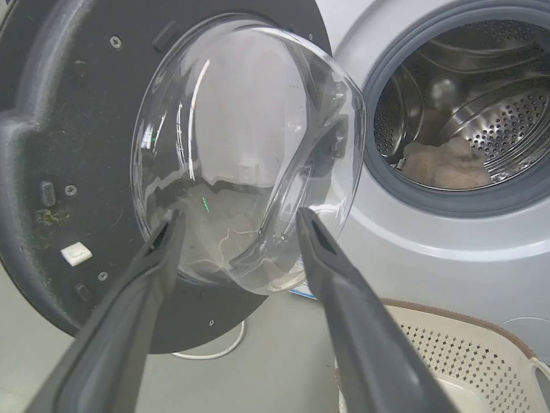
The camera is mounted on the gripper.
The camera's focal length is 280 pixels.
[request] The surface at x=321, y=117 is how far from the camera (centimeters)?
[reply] Estimated at 28.7 cm.
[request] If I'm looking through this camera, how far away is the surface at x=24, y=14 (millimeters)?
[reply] Estimated at 142 mm.
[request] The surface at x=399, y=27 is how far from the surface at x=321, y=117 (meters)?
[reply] Somewhere around 0.269 m.
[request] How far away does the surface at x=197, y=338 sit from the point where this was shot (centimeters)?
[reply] Depth: 31.6 cm.
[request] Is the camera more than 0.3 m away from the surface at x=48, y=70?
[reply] No.
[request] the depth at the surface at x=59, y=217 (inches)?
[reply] 6.9 in or so.
